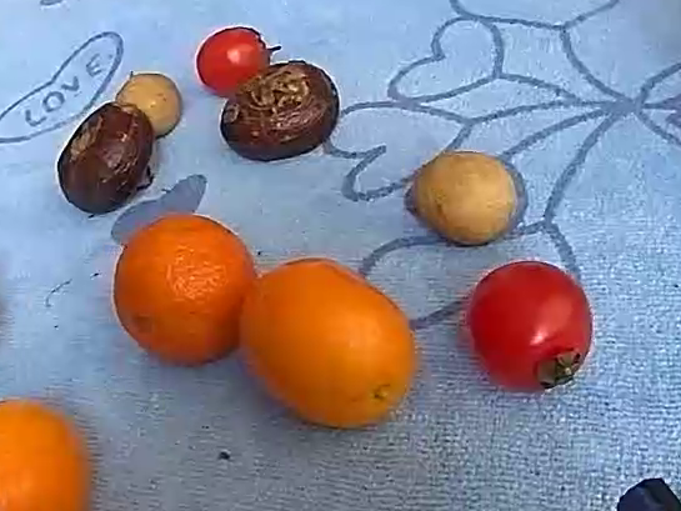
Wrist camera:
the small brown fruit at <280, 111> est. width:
0.04 metres
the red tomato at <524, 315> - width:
0.03 metres
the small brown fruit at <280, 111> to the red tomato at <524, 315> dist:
0.12 metres
